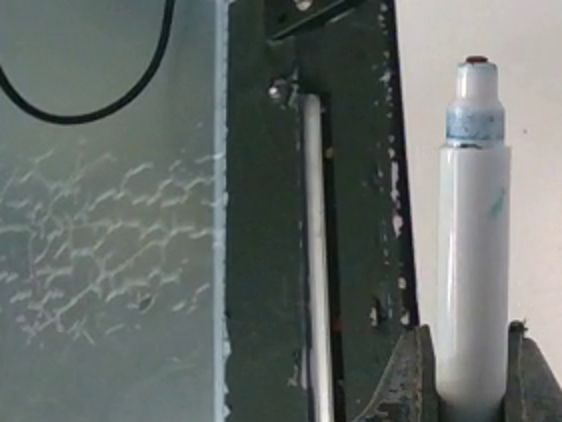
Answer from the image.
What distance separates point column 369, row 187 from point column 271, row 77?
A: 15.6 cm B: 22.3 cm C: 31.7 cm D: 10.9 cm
D
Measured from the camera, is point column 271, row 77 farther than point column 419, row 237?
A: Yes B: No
A
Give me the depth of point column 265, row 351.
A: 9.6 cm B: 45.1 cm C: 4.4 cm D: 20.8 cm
B
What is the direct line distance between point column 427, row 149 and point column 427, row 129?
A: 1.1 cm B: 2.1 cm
A
